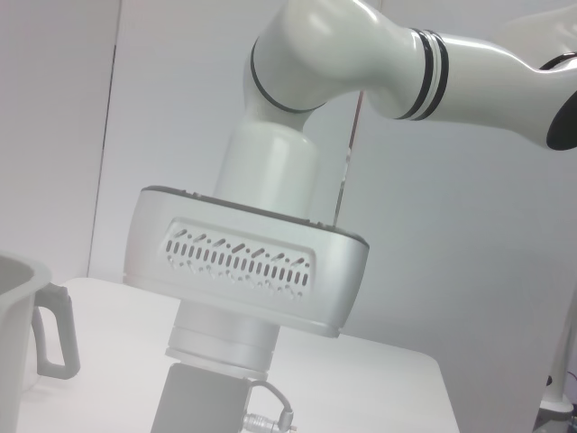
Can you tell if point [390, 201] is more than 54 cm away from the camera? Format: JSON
{"answer": true}
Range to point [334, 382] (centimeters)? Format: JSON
{"answer_cm": 68.4}
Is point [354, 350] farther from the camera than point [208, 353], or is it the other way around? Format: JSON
{"answer": "point [354, 350]"}
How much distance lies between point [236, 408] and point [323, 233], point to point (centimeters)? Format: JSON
{"answer_cm": 12.6}
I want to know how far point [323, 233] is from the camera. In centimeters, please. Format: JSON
{"answer_cm": 31.0}
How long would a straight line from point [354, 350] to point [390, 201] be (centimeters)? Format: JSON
{"answer_cm": 24.0}
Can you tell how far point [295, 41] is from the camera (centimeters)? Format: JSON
{"answer_cm": 33.7}
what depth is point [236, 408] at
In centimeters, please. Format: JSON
{"answer_cm": 34.3}
